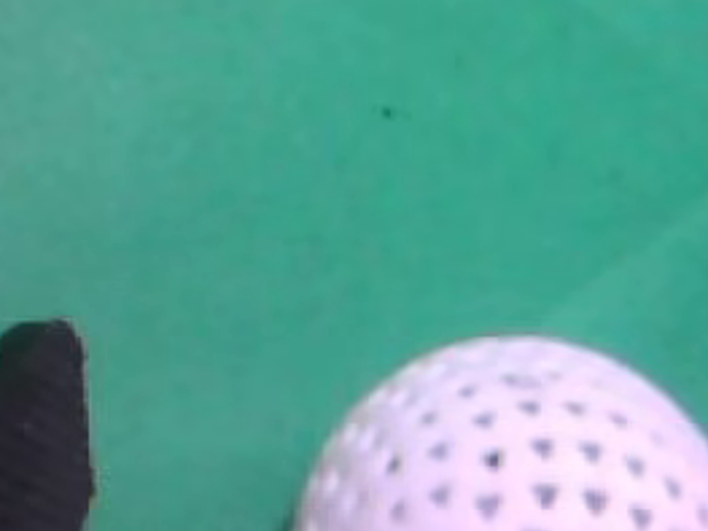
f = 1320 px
the spot at pixel (63, 179) z-depth:
14cm.
the spot at pixel (65, 481) camera range:
12cm.
the spot at pixel (275, 405) observed depth:
14cm.
line length the spot at pixel (275, 405) to the spot at pixel (63, 179):
3cm.
the spot at pixel (569, 133) → the spot at pixel (79, 76) length:
5cm.
